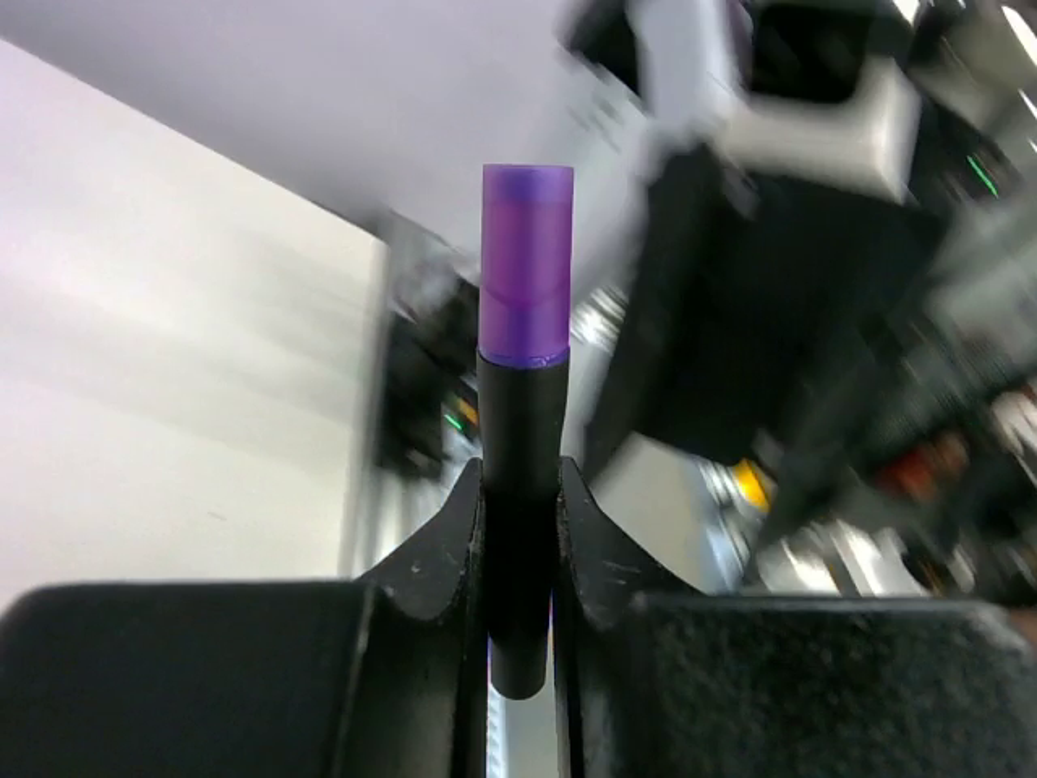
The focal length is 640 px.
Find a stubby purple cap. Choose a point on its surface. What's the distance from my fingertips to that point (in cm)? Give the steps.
Where the fingertips would meet: at (520, 470), depth: about 14.9 cm
Stubby purple cap: at (527, 201), depth: about 9.6 cm
Ahead = object depth - fingertip depth = 9.6 - 14.9 = -5.3 cm
Right of the fingertips: about 0.2 cm
Down from the fingertips: about -4.7 cm
Straight-line distance = sqrt(ahead^2 + right^2 + down^2) = sqrt((-5.3)^2 + 0.2^2 + (-4.7)^2) = 7.1 cm
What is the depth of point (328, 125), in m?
0.730
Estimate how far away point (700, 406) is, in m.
0.217
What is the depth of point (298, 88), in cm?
69.8
